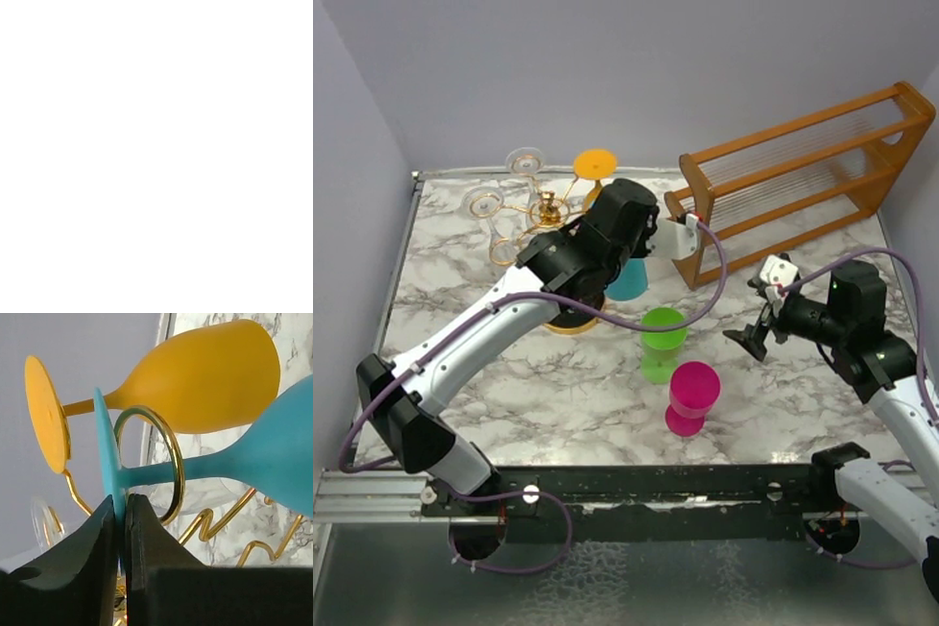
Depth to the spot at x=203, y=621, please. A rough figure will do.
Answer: 3 cm.
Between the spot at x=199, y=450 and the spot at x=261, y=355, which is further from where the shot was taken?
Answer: The spot at x=199, y=450.
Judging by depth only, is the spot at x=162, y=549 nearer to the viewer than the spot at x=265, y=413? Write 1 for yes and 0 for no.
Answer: 1
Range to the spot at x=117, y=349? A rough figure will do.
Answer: 61 cm.
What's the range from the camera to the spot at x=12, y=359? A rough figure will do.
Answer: 52 cm.
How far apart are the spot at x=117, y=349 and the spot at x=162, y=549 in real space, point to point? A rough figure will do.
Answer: 57 cm.
